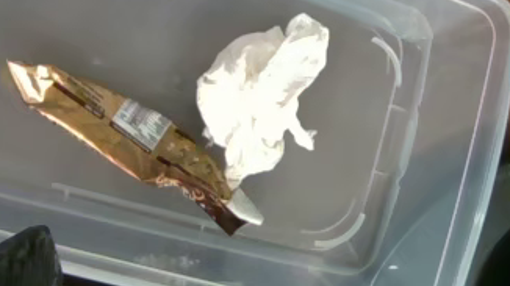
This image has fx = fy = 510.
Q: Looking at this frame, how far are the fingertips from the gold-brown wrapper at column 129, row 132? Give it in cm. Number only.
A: 22.8
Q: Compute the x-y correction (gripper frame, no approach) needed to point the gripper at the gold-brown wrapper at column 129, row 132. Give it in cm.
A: left 10.5, down 9.1
